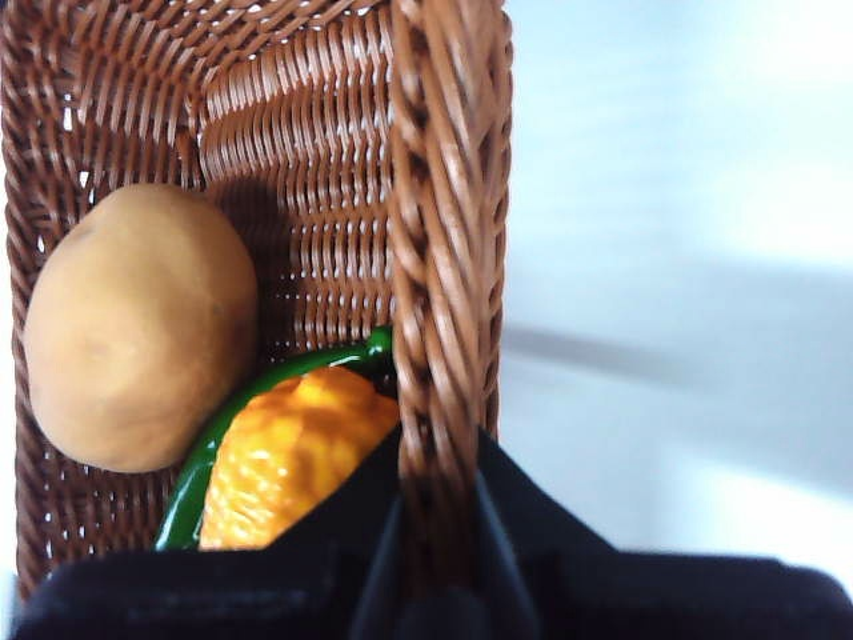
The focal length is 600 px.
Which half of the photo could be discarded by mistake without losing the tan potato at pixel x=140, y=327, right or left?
Right.
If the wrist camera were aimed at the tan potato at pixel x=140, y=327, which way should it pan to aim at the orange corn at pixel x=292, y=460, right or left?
Right.
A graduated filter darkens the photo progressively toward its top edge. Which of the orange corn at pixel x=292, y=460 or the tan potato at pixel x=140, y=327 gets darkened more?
The tan potato.
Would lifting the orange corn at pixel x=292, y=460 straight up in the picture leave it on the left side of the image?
Yes.
